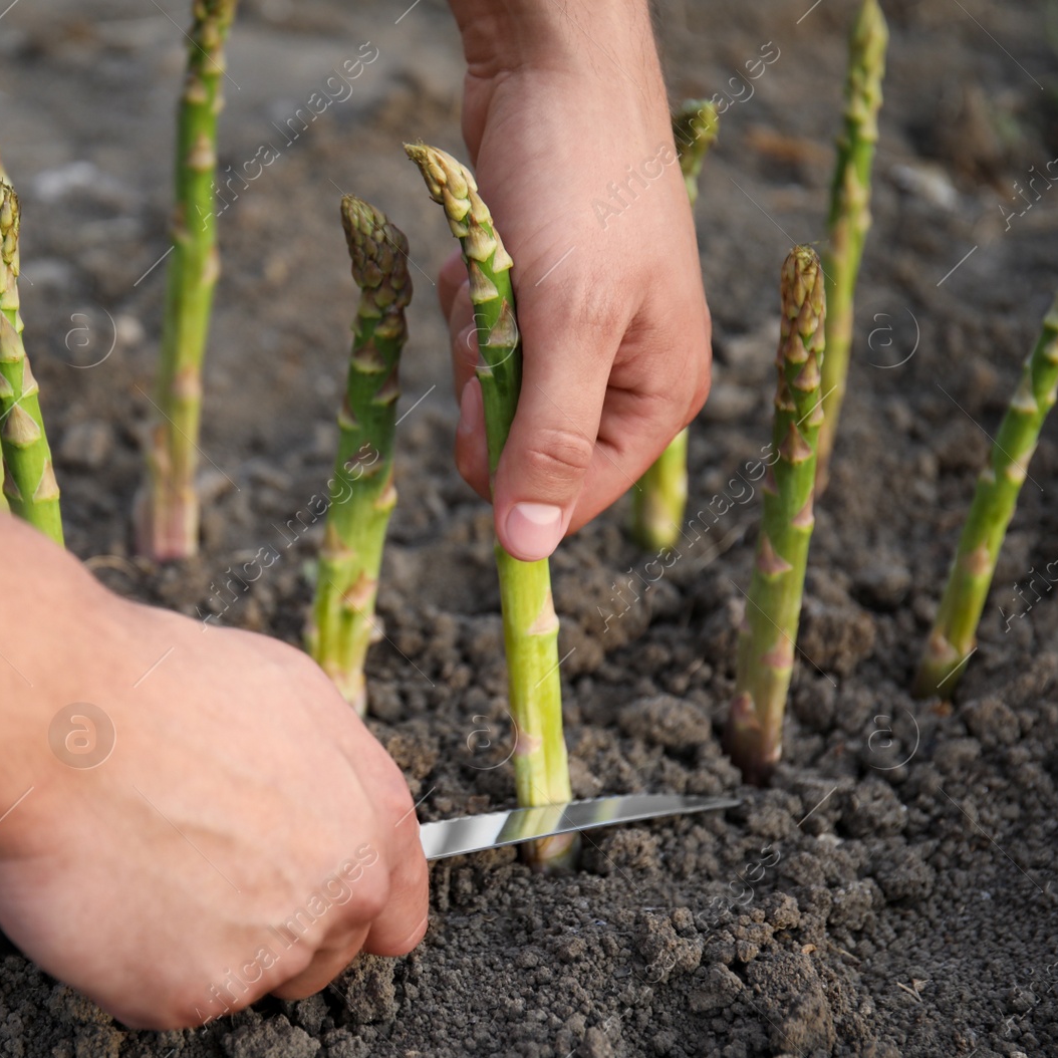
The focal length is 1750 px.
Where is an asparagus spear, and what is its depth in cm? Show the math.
Position in the image: (515, 575)
Endpoints: (451, 158), (560, 858)
Size in the image = sqrt((560 - 451)**2 + (858 - 158)**2) = 708 px
Actual size ~ 17.5 cm
Depth = focal length * actual size / size in the image = 1750 * 17.5 / 708 = 43.3 cm
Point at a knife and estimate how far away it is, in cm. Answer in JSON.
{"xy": [440, 840], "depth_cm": 42.6}
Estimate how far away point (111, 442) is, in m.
0.63
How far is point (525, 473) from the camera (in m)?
0.41
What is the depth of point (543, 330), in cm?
41.0
